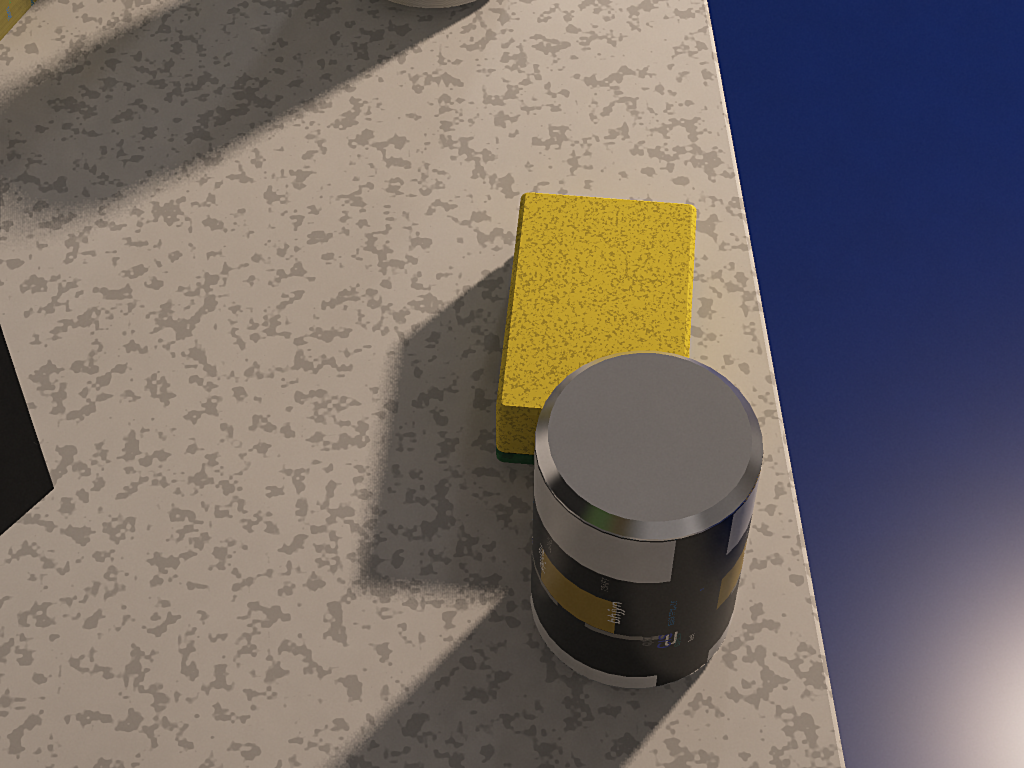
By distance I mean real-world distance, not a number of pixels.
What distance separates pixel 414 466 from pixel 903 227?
133.4 cm

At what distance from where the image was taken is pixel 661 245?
31.14 inches

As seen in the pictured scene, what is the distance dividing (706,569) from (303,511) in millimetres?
177

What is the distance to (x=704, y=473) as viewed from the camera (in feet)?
2.102

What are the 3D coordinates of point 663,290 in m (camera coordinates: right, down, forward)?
(0.059, -0.036, 0.778)

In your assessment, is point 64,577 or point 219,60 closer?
point 64,577

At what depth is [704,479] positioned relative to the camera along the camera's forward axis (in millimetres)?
639

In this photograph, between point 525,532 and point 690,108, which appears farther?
point 690,108

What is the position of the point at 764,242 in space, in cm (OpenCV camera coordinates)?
(25.2, -14.1, 200.9)

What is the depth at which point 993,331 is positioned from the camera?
1.945 metres

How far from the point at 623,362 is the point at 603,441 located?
0.032 m

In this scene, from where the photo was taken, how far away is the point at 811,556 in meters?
1.796

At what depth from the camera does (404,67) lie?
0.897m

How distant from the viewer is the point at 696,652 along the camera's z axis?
27.73 inches

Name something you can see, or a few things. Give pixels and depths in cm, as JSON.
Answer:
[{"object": "sponge", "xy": [588, 297], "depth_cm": 77.6}]

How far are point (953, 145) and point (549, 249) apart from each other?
4.542ft

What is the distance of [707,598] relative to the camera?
0.675 m

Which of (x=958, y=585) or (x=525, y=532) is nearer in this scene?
(x=525, y=532)
